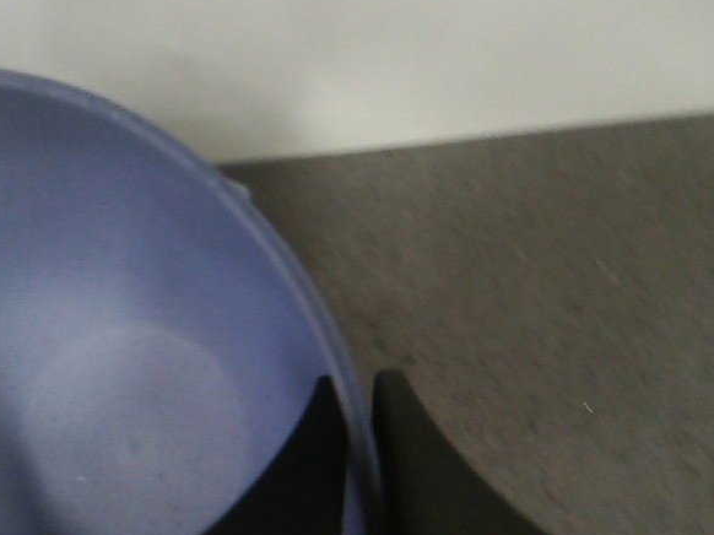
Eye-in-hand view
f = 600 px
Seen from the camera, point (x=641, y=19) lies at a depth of 35.6 centimetres.
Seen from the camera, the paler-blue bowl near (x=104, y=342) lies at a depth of 16.7 centimetres.
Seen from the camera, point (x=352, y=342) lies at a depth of 36.6 centimetres.
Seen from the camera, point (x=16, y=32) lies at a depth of 34.6 centimetres.
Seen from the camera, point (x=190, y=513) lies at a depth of 15.7 centimetres.
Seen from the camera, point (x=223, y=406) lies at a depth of 16.1 centimetres.
